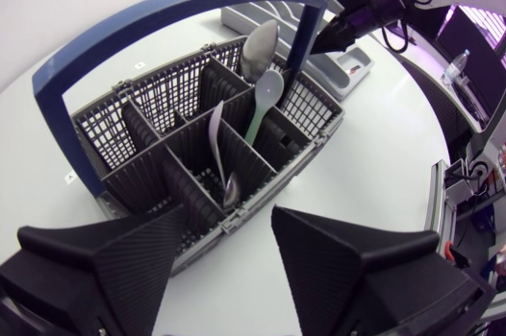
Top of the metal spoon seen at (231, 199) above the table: 5.0 inches
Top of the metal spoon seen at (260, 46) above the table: 7.6 inches
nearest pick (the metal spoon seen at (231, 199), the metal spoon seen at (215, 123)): the metal spoon seen at (231, 199)
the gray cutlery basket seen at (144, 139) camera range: 6.7 inches
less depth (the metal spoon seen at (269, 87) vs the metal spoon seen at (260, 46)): the metal spoon seen at (260, 46)
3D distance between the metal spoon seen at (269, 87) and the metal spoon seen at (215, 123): 2.3 inches
